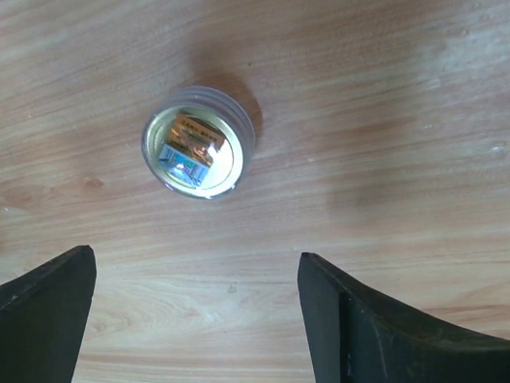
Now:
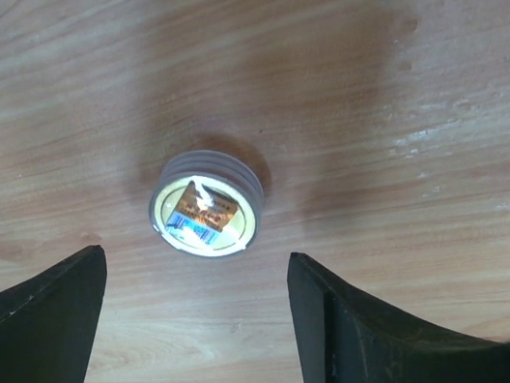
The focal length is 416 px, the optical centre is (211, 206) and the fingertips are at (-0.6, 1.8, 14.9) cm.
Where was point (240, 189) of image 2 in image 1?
[229, 121]
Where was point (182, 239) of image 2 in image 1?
[173, 175]
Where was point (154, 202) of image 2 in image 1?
[146, 134]
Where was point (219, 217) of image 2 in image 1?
[207, 150]
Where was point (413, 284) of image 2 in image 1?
[410, 240]
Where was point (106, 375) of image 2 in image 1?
[110, 339]
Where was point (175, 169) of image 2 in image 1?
[167, 102]
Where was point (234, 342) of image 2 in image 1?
[232, 304]
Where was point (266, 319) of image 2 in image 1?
[263, 278]
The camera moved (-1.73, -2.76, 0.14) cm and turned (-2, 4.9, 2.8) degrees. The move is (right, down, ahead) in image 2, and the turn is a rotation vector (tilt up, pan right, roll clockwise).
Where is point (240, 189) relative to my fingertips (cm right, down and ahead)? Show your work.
Same point in image 1: (229, 121)
Lens distortion: small
With the camera's turn undone = (229, 121) rotated by (2, -4.9, -2.8) degrees = (189, 106)
Disparity in y = 106 - 189 = -83 px
Pixels from centre = 106 - 206 = -100 px
Depth = (focal length * move down - pixels from centre * move ahead) / disparity = (416 * (-2.76) - (-100) * 0.14) / (-83) = (-1148.16 - (-14)) / (-83) = -1134.16 / (-83) = 13.7 cm
Right of the camera = (x - centre x) * depth / focal length = (240 - 211) * 13.7 / 416 = 1.0 cm
Down from the camera = (y - centre y) * depth / focal length = (189 - 206) * 13.7 / 416 = -0.6 cm
From the fingertips = (right, down, depth) - fingertips = (1.0, -0.6, 13.7) - (-0.6, 1.8, 14.9) = (1.6, -2.4, -1.2) cm
Would closing now pinch that exact spot? no
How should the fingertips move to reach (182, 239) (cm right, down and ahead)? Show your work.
Same point in image 1: (173, 175)
Lens distortion: small
With the camera's turn undone = (173, 175) rotated by (2, -4.9, -2.8) degrees = (135, 163)
Disparity in y = 163 - 239 = -76 px
Pixels from centre = 163 - 206 = -43 px
Depth = (focal length * move down - pixels from centre * move ahead) / disparity = (416 * (-2.76) - (-43) * 0.14) / (-76) = (-1148.16 - (-6.02)) / (-76) = -1142.14 / (-76) = 15.0 cm
Right of the camera = (x - centre x) * depth / focal length = (182 - 211) * 15.0 / 416 = -1.0 cm
Down from the camera = (y - centre y) * depth / focal length = (239 - 206) * 15.0 / 416 = 1.2 cm
From the fingertips = (right, down, depth) - fingertips = (-1.0, 1.2, 15.0) - (-0.6, 1.8, 14.9) = (-0.4, -0.6, 0.1) cm
Would closing now pinch that exact spot? maybe
